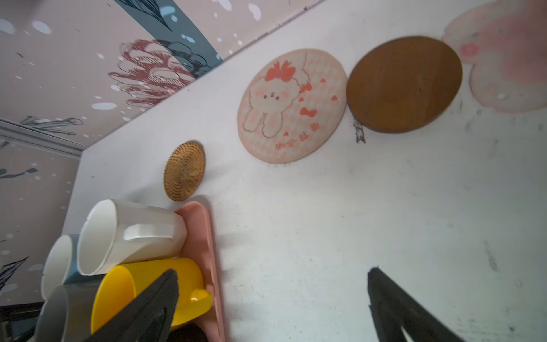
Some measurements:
For alignment with the pink cartoon coaster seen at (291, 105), the direction of travel is right.
Relative to my fingers, the rattan round is on my left.
The z-distance from the camera to the rattan round is 35.9 centimeters.
